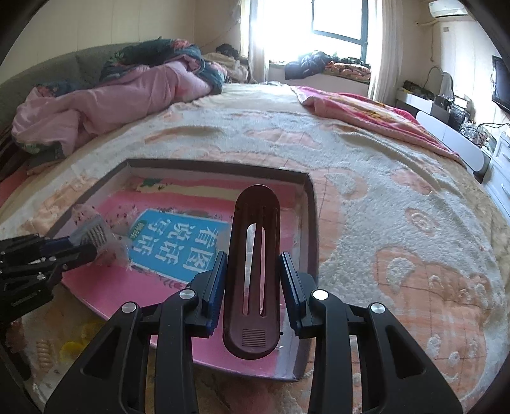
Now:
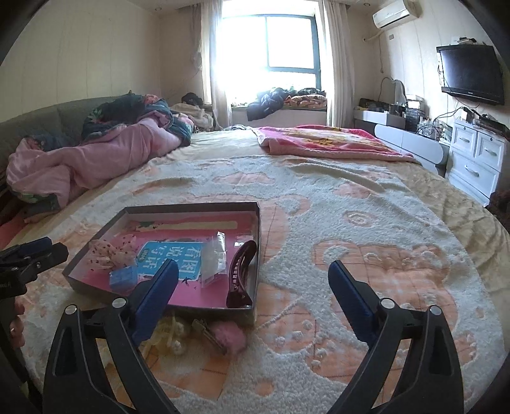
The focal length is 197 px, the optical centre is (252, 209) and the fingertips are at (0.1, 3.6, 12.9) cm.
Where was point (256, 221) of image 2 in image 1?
[303, 200]
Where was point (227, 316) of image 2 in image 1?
[256, 381]
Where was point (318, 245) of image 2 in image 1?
[381, 252]
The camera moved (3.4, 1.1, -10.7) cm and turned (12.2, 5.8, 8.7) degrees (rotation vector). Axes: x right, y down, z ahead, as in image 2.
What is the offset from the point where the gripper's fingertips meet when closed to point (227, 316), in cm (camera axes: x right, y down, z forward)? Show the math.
Match in image 1: (256, 381)
Lens distortion: too large to triangulate
Depth by eye ≈ 16.5 cm
Right of the camera ≈ -2.4 cm
Down from the camera ≈ 10.2 cm
From the fingertips = (right, down, depth) - fingertips = (-2.4, 10.2, 16.5) - (0.1, 3.6, 12.9) = (-2.5, 6.6, 3.6) cm
If I closed now, would that point be between the fingertips? no
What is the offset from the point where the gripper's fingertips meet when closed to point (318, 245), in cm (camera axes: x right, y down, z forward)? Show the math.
Match in image 1: (381, 252)
Lens distortion: too large to triangulate
Depth by eye ≈ 29.6 cm
Right of the camera ≈ 10.4 cm
Down from the camera ≈ 5.7 cm
From the fingertips = (right, down, depth) - fingertips = (10.4, 5.7, 29.6) - (0.1, 3.6, 12.9) = (10.3, 2.1, 16.7) cm
If I closed now, would that point be between the fingertips? no
